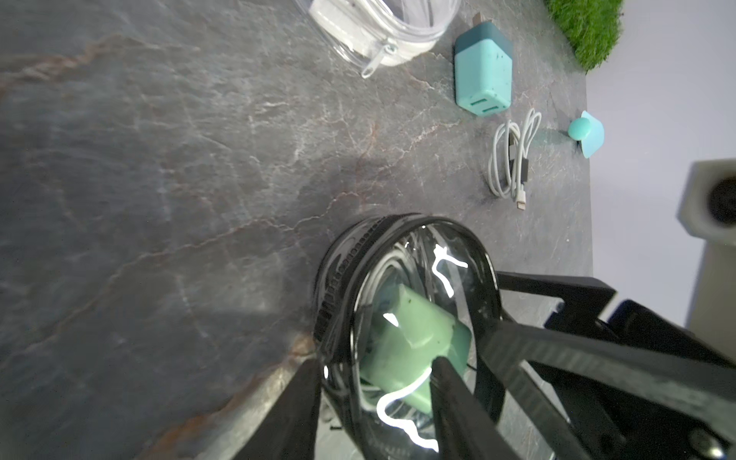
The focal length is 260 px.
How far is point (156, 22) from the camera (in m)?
0.08
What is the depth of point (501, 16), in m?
0.24
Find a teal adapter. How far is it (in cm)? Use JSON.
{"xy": [484, 50], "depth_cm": 17.0}
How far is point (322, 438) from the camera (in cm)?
11.5
